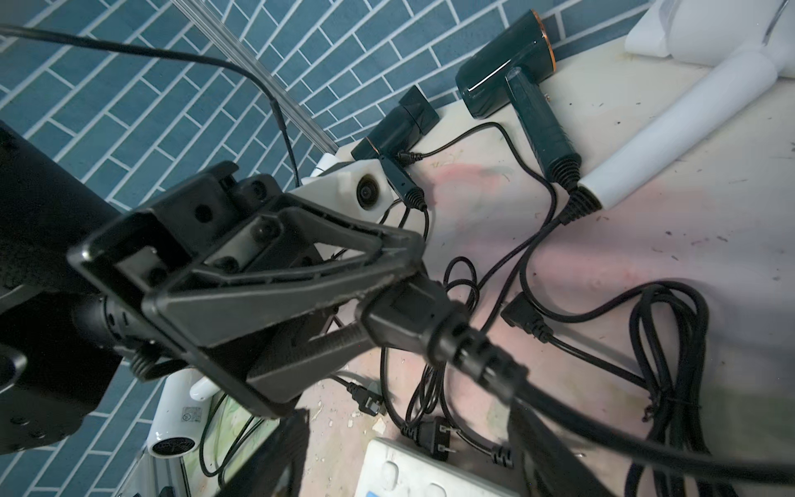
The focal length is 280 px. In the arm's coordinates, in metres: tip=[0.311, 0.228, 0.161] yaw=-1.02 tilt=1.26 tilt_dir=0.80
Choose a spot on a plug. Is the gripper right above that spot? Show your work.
Plug: pixel (520, 313)
Where the gripper would land: (535, 466)
Offset right in the picture ≈ 0.021 m, ignoring height (the point only appears left of the landing spot because of the viewpoint)
Offset up in the picture ≈ 0.092 m
Picture right, in the arm's axes = (cos(yaw), sin(yaw)) = (cos(-1.02), sin(-1.02)) = (0.523, -0.852)
Picture up, in the arm's axes = (-sin(yaw), cos(yaw)) = (0.852, 0.523)
Move = offset right × picture right + offset up × picture up = 0.021 × (0.523, -0.852) + 0.092 × (0.852, 0.523) = (0.089, 0.030) m
Goal = tip + move = (0.311, 0.228) + (0.089, 0.030) = (0.400, 0.258) m
Length of the move = √(0.089² + 0.030²) = 0.094 m
Lined up (within 0.02 m)? 0.094 ≥ 0.02, so no
